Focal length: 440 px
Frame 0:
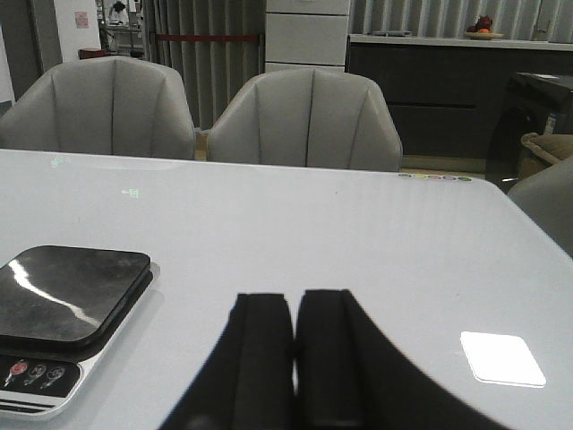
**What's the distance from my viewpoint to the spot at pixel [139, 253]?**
approximately 18.2 inches

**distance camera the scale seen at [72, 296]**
approximately 15.4 inches

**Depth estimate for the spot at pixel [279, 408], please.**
approximately 2.9 inches

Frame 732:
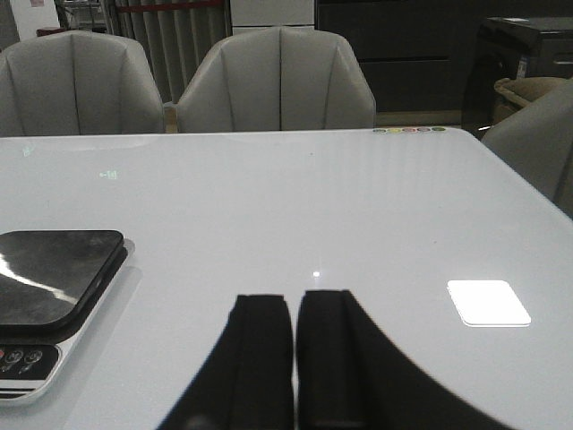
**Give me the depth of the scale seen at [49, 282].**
approximately 14.8 inches

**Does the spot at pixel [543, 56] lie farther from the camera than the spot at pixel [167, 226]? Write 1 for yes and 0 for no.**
1

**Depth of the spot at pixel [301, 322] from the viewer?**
approximately 4.0 inches

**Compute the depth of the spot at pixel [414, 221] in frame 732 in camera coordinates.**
approximately 20.7 inches

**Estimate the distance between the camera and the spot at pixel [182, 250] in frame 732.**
approximately 19.1 inches

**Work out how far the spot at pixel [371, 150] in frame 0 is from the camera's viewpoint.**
approximately 41.2 inches

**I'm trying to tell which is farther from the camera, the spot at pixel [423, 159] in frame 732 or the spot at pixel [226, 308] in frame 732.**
the spot at pixel [423, 159] in frame 732

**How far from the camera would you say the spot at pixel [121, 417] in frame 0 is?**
approximately 12.5 inches

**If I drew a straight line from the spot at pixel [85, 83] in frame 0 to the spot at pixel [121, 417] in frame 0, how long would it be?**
approximately 40.9 inches

